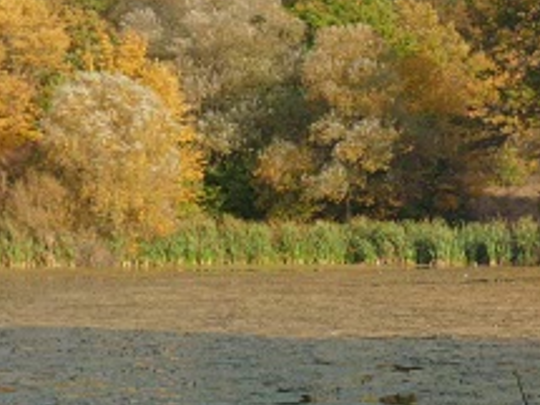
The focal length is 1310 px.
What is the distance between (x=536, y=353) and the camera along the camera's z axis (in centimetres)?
1200

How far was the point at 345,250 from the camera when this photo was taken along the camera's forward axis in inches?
1017

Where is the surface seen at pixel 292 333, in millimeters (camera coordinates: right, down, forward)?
(247, 1380, 13996)

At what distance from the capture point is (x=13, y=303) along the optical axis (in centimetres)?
1810

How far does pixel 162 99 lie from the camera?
105 ft

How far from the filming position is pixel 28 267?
25.3 m

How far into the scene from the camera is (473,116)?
31.0 metres

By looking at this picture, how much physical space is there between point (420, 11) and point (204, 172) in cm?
1425

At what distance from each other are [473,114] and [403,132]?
2.39m

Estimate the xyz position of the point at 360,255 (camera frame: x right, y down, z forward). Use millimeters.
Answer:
(1795, 1049, 26067)

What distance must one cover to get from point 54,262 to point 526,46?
12.4 m

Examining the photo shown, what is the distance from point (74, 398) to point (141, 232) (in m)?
17.8

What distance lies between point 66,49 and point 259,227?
604 inches

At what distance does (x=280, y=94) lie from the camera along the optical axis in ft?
114

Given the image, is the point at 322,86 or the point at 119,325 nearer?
the point at 119,325

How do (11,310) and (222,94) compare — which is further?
(222,94)

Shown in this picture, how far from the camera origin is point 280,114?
34647mm

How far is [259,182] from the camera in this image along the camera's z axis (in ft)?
111

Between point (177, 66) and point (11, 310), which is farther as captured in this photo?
point (177, 66)

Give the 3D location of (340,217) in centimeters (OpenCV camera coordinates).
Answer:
(178, 38, 3322)

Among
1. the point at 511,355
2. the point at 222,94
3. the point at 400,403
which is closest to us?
the point at 400,403

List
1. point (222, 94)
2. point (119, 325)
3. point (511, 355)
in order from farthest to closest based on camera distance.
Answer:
point (222, 94), point (119, 325), point (511, 355)

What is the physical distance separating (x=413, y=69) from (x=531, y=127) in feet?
13.4
